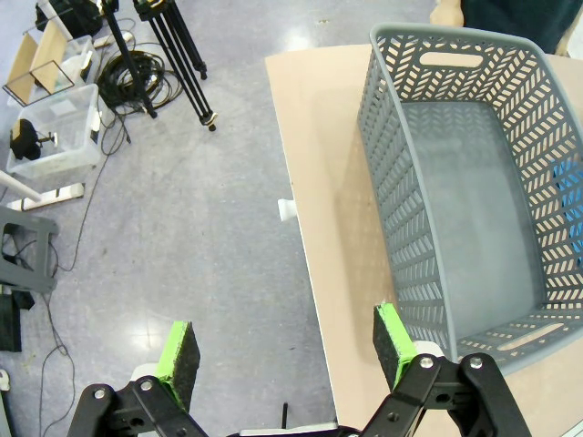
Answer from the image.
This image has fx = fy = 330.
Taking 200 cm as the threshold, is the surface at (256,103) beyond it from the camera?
no
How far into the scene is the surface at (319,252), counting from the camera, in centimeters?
33.1 cm
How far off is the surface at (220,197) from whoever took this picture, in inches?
49.6 in
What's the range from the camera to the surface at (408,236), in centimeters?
26.2 cm
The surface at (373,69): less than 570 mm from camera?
yes
